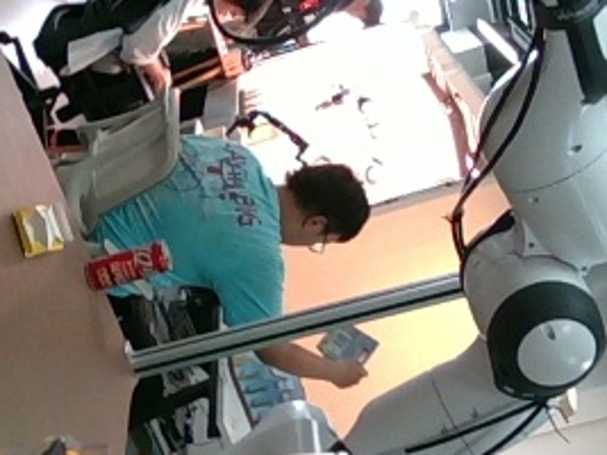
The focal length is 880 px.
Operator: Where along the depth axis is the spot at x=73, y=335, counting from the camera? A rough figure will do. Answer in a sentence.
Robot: The camera is separated from the spot at x=73, y=335 by 5 feet.
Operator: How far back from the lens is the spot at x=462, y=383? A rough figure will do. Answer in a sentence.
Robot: The distance between the lens and the spot at x=462, y=383 is 3 feet.
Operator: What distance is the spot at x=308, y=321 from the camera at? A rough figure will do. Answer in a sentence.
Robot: Looking through the camera, the spot at x=308, y=321 is about 6 feet away.
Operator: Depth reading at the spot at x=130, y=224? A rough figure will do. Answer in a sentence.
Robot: The picture puts the spot at x=130, y=224 at a depth of 7 feet.
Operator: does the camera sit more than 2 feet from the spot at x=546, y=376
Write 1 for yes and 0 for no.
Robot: 1
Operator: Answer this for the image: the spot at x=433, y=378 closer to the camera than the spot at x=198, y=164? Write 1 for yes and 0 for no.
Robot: 1
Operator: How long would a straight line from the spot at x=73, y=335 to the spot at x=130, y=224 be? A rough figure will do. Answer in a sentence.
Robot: The vector from the spot at x=73, y=335 to the spot at x=130, y=224 has a length of 3 feet.
